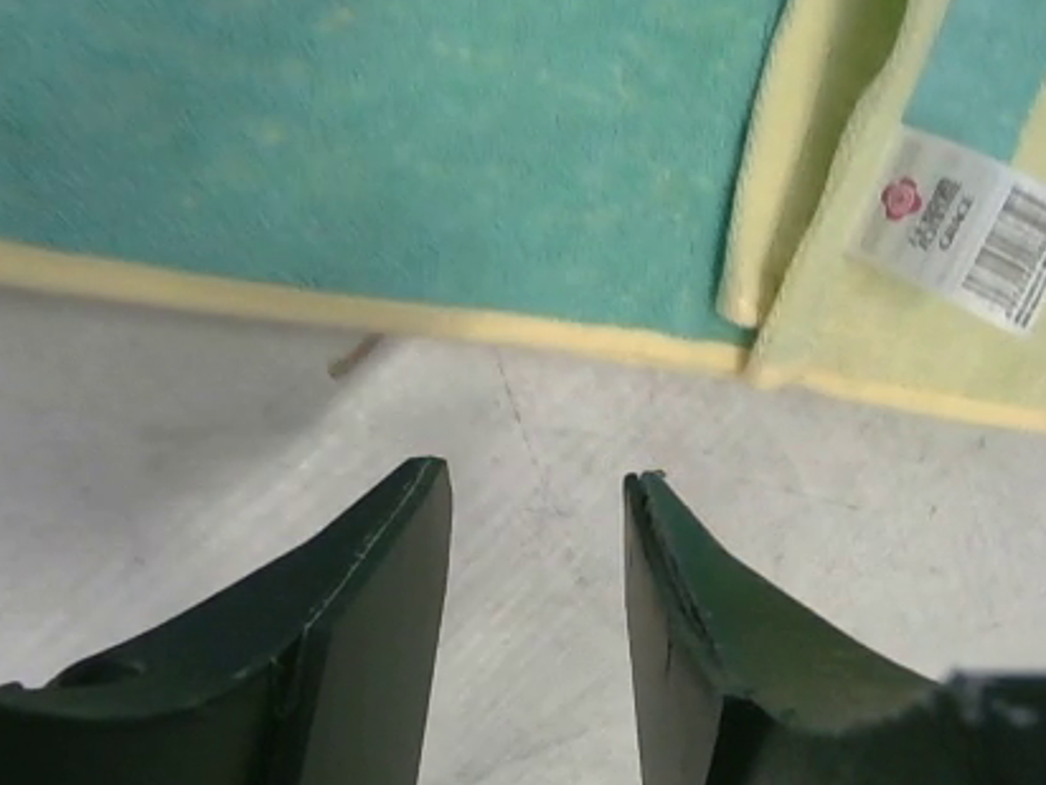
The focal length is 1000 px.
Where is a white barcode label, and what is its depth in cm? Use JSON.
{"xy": [981, 234], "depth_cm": 20.9}
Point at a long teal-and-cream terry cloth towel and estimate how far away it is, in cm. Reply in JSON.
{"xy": [625, 57], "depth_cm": 19.9}
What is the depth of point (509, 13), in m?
0.185
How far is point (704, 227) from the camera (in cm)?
21.4
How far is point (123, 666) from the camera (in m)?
0.074
